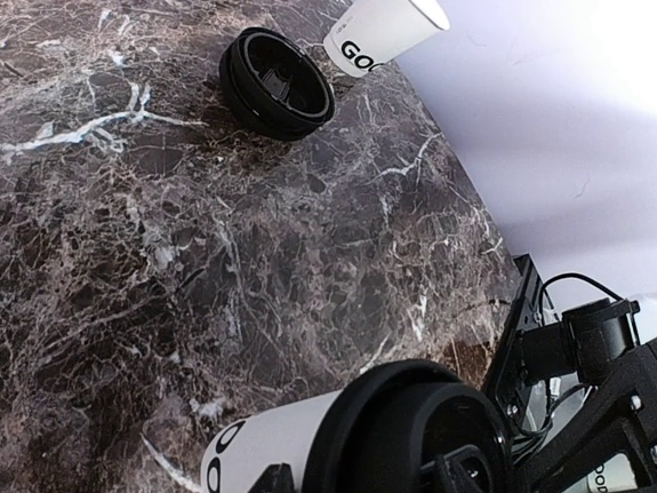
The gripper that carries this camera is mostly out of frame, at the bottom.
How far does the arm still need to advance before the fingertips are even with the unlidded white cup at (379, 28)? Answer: 0.323 m
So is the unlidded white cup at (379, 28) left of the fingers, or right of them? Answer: right
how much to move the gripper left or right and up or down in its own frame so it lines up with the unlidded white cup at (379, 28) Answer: right by 0.020 m; up by 0.167 m
